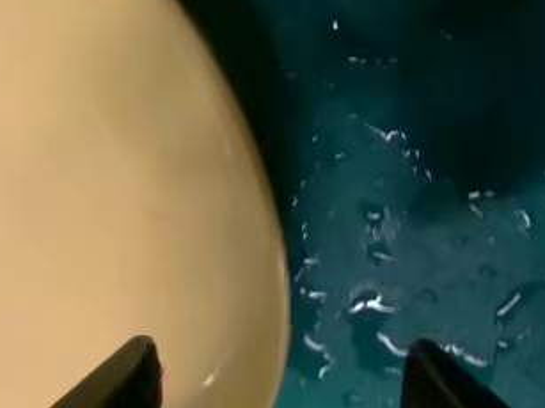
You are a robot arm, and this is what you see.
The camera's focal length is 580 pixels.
Operator: For this image, determine the depth of the surface at x=167, y=55.
Robot: Estimated at 10.4 cm.
Operator: I need the actual distance from the surface at x=432, y=291 to the surface at x=27, y=123, not the on-screen one.
Robot: Estimated: 9.1 cm.
Operator: What's the depth to the surface at x=6, y=270?
Robot: Close to 14.0 cm.
